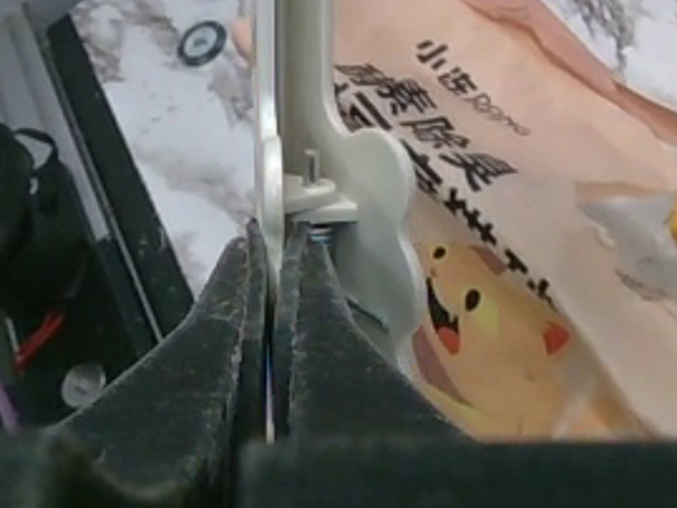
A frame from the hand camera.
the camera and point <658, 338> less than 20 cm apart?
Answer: no
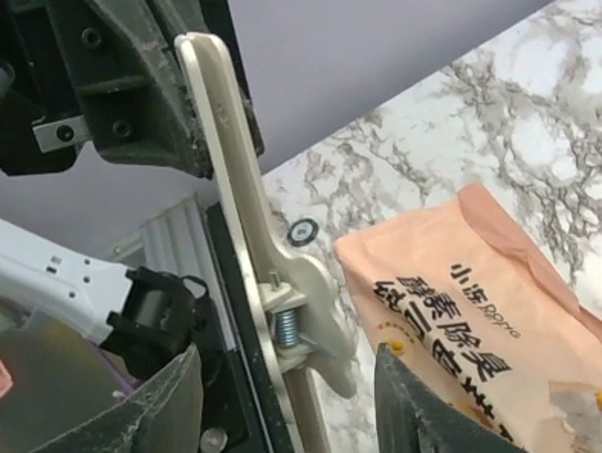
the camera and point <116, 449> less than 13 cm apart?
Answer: yes
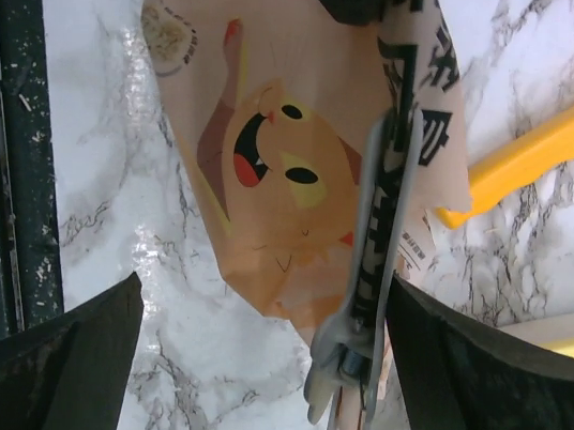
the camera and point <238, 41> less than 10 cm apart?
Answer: no
